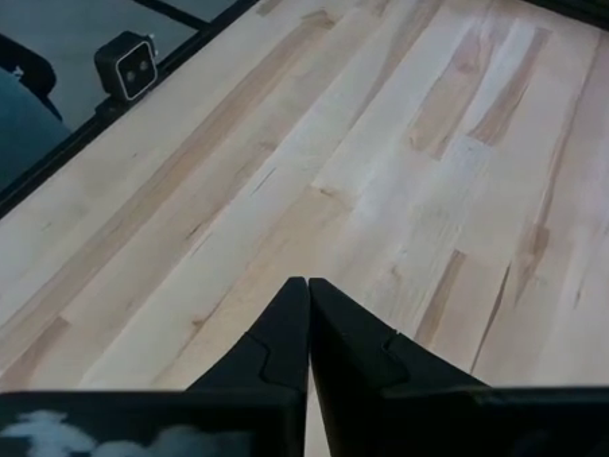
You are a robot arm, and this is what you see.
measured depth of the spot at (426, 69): 489 mm
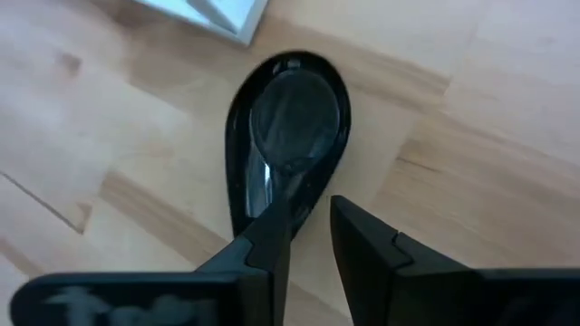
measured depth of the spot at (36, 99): 177 mm
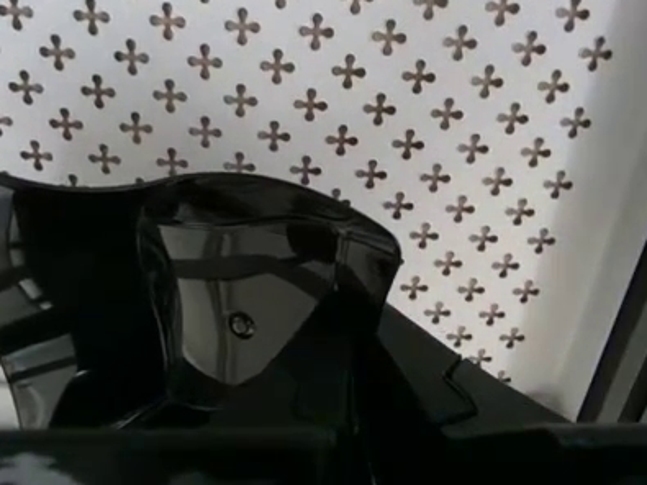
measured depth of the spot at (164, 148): 125 mm
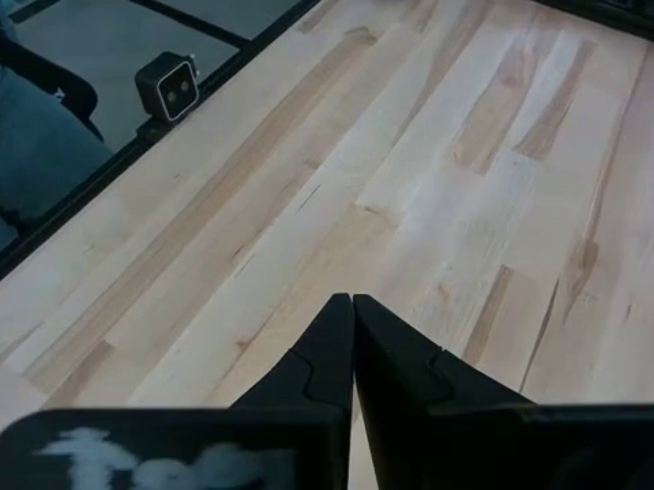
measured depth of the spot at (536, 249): 370 mm
